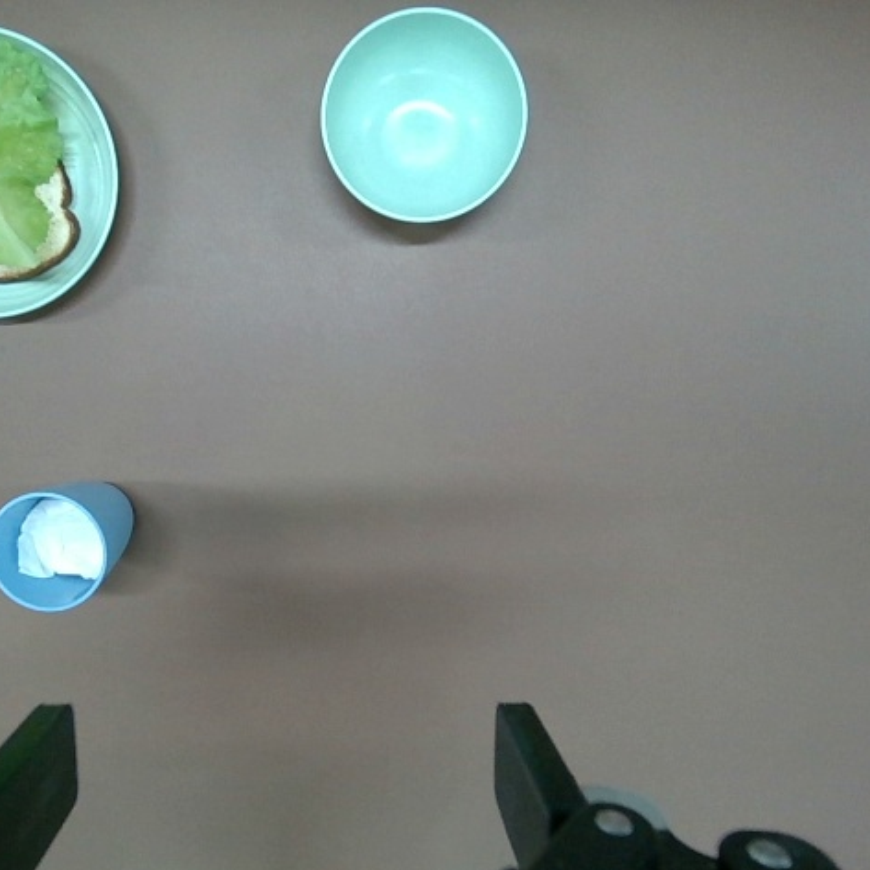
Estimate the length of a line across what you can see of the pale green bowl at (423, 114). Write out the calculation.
Physical size ≈ 13.7 cm
Edges: (320, 114), (526, 114)
Size in the image = 526 - 320 = 206 px
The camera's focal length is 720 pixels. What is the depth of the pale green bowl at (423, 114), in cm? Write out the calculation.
Depth = focal length * physical size / size in the image = 720 * 13.7 / 206 = 47.9 cm
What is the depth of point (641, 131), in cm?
51.7
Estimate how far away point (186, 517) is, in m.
0.560
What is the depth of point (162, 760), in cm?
59.1
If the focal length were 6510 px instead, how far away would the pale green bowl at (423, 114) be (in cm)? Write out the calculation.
Depth = focal length * physical size / size in the image = 6510 * 13.7 / 206 = 432.9 cm
